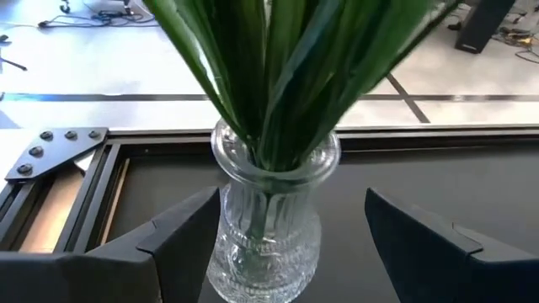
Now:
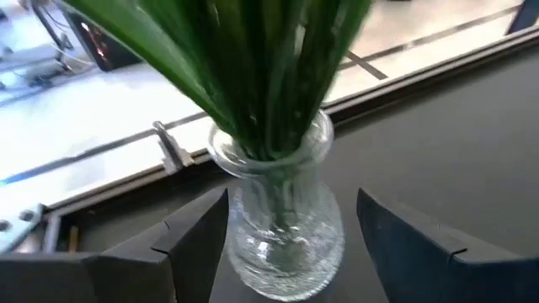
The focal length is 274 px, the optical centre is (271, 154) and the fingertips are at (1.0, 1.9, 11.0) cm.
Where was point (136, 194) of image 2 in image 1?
[186, 147]
